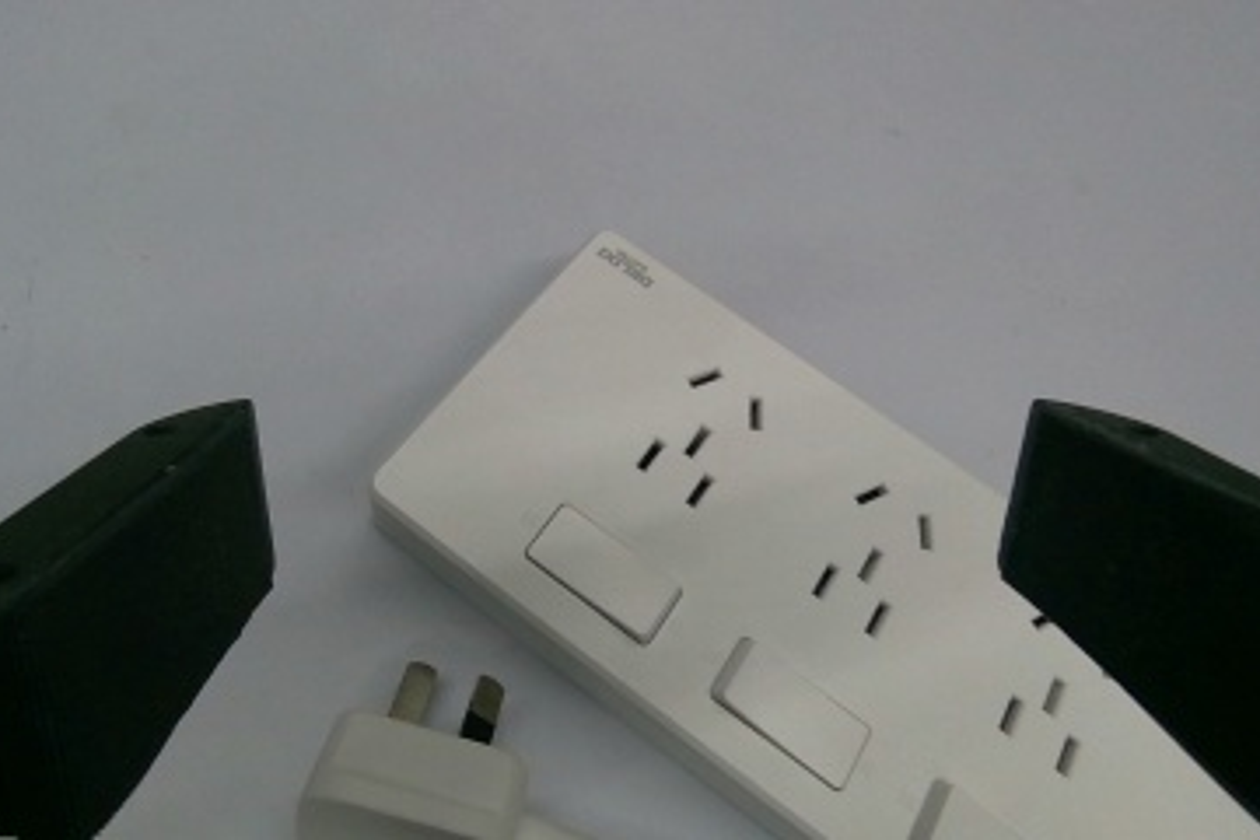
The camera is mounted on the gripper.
Prompt: When a scanner sweeps this picture from top to bottom, does it reach the white plug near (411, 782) later than the switch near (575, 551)?
Response: yes

Prompt: Suppose the wrist-camera picture is spun 180 degrees. Of the switch or the white plug, which ends up closer to the image's bottom?
Response: the switch

Prompt: Mirror the photo across its vertical centre line. From the white plug, which way is the white power strip now, right or left?
Response: left

Prompt: Suppose a detector swapped the horizontal pixel positions of the white power strip and the white plug, with x growing rightward. Would the x-value it gives the white power strip be too small or too large?
Response: too small

